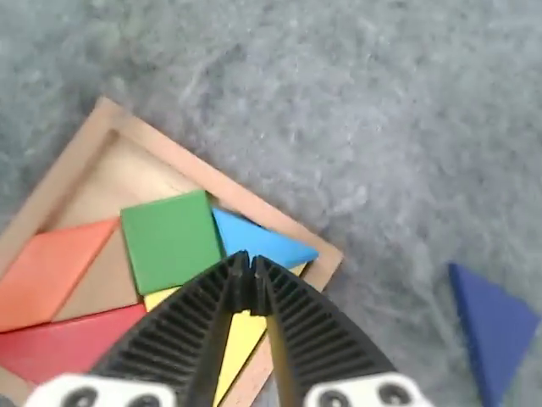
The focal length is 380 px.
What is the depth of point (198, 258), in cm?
15.7
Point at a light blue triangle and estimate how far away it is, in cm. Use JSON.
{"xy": [267, 240], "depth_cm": 16.0}
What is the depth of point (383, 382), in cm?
7.5
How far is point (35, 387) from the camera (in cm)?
14.9
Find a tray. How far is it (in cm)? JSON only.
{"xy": [216, 180], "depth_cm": 16.4}
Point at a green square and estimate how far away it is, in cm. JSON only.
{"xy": [170, 240], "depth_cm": 15.7}
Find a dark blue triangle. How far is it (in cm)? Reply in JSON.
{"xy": [491, 326], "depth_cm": 17.0}
